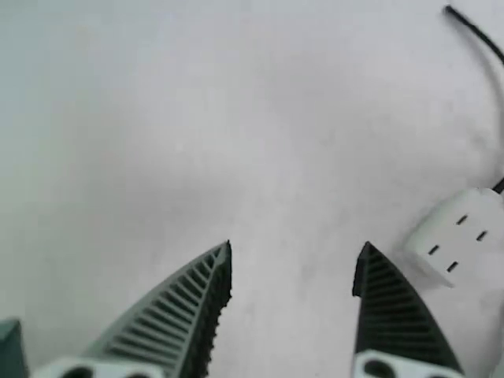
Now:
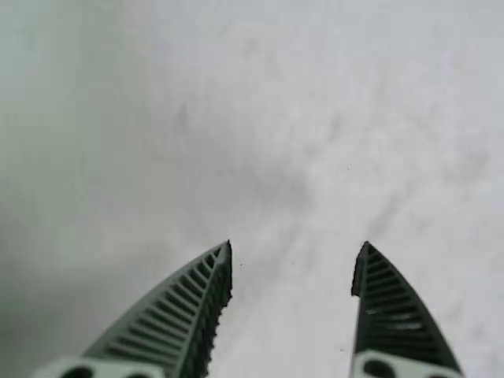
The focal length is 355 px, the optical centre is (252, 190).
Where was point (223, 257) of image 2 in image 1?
on the gripper
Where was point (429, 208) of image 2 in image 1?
[338, 243]
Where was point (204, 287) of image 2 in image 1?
on the gripper
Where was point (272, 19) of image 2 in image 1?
[192, 163]
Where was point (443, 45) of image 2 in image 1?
[302, 136]
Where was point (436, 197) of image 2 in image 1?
[339, 234]
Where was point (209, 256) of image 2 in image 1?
on the gripper
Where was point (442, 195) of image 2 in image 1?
[343, 232]
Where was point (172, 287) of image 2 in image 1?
on the gripper
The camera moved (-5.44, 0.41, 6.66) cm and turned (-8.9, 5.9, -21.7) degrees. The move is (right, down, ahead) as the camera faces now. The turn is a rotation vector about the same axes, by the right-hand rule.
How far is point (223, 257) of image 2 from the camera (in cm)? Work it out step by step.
In image 1: it moves with the camera, so can't triangulate
Estimated depth: about 11.3 cm
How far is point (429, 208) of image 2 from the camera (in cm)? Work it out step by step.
In image 1: (338, 243)
Lens distortion: small
Corrected for the turn = (338, 243) rotated by (8.9, -5.9, 21.7) degrees = (285, 209)
Disparity in x = 285 - 429 = -144 px
Pixels from centre = 285 - 252 = 33 px
Depth = (focal length * move right - pixels from centre * move ahead) / disparity = (355 * (-5.44) - 33 * 6.66) / (-144) = (-1931.2 - 219.78) / (-144) = -2150.98 / (-144) = 14.9 cm
